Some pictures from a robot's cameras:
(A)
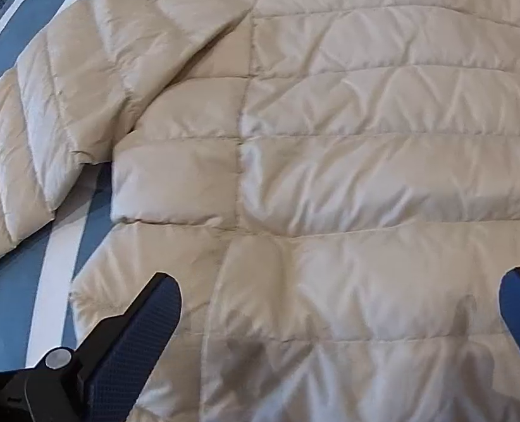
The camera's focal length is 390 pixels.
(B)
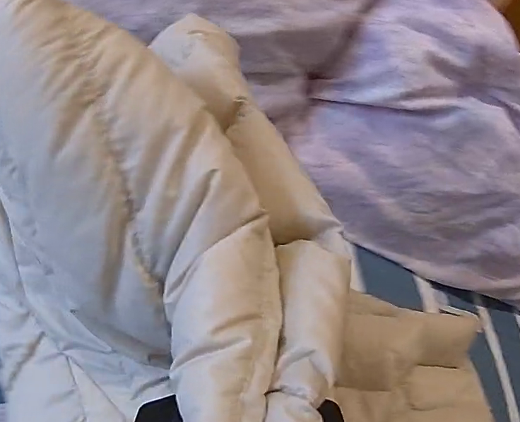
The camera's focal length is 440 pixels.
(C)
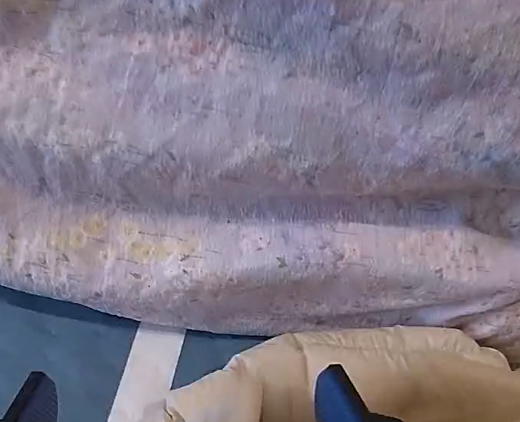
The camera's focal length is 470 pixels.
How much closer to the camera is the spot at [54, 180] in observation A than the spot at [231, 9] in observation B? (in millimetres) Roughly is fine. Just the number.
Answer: 143
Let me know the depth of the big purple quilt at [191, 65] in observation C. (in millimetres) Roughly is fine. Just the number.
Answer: 197
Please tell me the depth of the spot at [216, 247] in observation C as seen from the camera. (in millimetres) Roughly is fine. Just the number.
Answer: 236
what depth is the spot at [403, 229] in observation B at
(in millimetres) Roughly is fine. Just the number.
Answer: 493
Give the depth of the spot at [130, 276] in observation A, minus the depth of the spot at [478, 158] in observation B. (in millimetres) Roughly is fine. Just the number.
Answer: -284
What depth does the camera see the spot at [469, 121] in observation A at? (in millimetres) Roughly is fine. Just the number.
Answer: 150
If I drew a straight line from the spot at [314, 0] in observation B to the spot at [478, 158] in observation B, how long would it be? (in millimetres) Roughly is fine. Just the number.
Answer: 247
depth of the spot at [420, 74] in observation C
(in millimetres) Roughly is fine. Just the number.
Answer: 187
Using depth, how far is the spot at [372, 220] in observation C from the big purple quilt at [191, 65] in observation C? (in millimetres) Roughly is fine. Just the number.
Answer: 119
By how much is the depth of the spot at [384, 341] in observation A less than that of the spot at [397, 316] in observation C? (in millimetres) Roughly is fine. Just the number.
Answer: 120
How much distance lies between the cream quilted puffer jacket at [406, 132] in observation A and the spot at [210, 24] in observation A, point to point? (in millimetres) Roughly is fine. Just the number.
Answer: 135
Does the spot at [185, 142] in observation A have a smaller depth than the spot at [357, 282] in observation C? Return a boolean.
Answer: True
